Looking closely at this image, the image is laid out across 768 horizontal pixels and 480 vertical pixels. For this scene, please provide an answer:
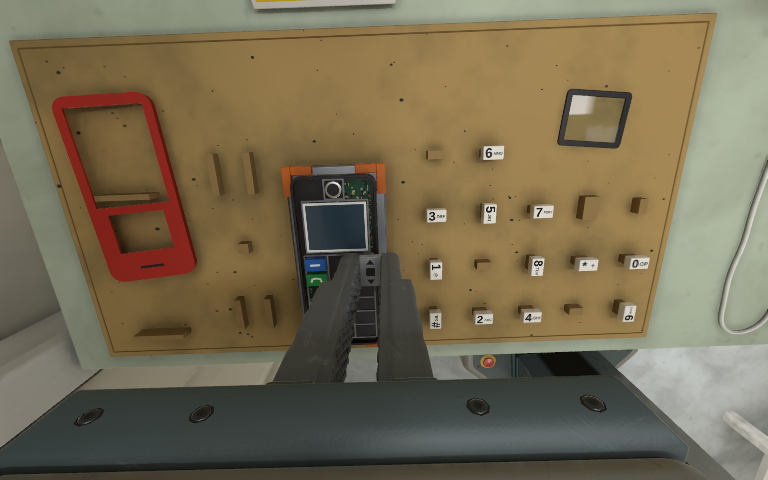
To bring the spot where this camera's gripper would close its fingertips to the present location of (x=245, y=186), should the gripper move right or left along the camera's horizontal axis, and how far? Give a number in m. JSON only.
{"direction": "left", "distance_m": 0.093}

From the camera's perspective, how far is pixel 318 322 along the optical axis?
0.121 m

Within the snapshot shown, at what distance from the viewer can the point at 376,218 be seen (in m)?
0.211

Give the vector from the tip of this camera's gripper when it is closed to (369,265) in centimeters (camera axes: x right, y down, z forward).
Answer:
(-0.1, -0.4, -0.5)

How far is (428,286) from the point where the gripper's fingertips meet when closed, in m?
0.068

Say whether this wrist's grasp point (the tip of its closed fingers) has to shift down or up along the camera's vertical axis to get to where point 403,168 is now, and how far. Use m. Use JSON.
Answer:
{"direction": "up", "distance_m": 0.072}

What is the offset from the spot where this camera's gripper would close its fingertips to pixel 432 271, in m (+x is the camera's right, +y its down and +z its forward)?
(0.045, 0.004, 0.029)

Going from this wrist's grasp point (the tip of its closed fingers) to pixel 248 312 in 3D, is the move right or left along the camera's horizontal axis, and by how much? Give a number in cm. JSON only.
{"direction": "left", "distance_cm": 10.3}

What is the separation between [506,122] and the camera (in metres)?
0.221

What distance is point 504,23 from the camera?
0.204 metres

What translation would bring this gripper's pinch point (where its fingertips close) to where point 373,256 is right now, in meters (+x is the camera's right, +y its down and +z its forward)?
(0.002, -0.009, -0.005)

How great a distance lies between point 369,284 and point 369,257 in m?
0.018

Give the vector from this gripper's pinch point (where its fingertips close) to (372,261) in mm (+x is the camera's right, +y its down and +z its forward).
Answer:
(1, -6, -6)

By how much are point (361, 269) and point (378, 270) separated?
11 millimetres

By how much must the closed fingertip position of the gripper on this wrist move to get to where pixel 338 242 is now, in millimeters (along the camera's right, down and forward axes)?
(-22, -18, 8)

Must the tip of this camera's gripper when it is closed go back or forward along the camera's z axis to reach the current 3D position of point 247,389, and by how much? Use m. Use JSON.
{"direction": "back", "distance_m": 0.134}

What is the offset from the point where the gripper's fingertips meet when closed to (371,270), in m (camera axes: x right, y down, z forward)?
(0.001, 0.000, -0.004)

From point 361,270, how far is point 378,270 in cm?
1.1

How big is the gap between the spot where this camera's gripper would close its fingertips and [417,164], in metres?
0.084

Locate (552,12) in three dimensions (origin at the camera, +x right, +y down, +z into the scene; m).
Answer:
(0.110, -0.149, 0.206)
